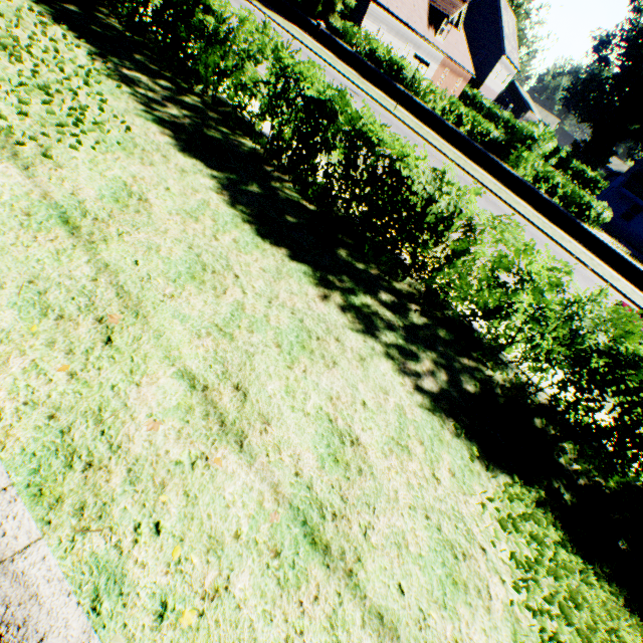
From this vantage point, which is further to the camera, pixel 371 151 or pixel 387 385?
pixel 371 151

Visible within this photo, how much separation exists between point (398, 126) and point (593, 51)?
7542 centimetres

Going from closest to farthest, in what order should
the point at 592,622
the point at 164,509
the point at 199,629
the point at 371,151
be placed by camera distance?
the point at 199,629, the point at 164,509, the point at 592,622, the point at 371,151

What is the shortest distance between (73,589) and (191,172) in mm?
5151

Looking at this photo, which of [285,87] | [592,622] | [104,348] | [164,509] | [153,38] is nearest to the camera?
[164,509]

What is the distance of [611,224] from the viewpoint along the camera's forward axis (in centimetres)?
3025

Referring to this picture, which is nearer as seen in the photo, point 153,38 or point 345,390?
point 345,390

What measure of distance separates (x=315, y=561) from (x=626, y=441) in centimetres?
439

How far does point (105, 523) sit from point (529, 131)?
76.8 ft

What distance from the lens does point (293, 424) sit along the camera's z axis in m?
3.14

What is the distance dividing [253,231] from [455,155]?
16.2 m

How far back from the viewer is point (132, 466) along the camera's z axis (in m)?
2.36

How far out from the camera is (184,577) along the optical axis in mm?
2105

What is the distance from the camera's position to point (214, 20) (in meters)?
6.42

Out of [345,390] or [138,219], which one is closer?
[345,390]

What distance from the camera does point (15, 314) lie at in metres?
2.66

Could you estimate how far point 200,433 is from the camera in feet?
8.89

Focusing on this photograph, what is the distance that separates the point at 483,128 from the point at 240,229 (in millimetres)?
19066

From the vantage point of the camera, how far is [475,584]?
294 centimetres

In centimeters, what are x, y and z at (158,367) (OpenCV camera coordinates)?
(-148, 41, 291)

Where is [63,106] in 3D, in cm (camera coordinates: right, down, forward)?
(-379, -316, 473)

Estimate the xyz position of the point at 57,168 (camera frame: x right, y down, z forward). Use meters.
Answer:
(-3.20, -1.86, 3.91)

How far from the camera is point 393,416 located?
12.4 feet
